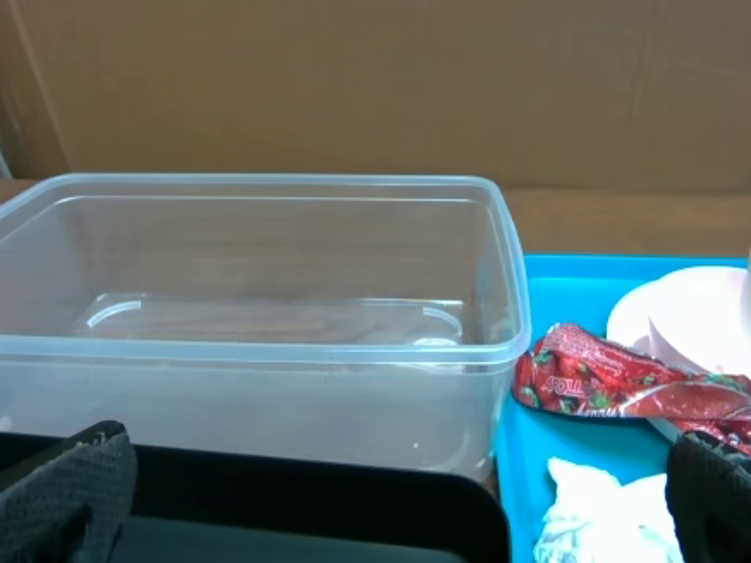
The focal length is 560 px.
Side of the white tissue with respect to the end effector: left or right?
Right

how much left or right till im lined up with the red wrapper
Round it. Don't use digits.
Nine centimetres to the right

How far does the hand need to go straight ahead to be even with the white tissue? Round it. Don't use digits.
Eight centimetres

